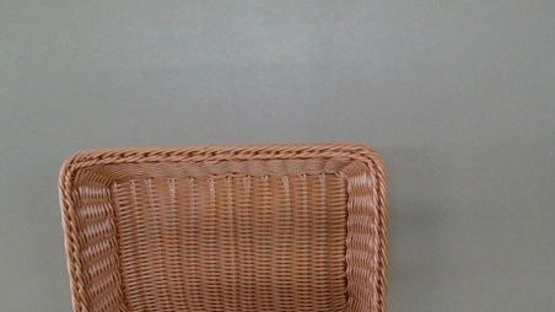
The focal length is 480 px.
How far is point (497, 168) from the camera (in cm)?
54.1
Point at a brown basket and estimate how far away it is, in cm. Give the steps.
Location: (214, 254)
Edges: (68, 259), (386, 252)
Span in the image = sqrt((386 - 68)^2 + (259 - 252)^2) = 318 px
Real span: about 33.5 cm
Distance from the camera = focal length * real span / span in the image = 480 * 33.5 / 318 = 50.6 cm
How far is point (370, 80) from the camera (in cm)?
52.4
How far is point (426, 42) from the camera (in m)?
0.516
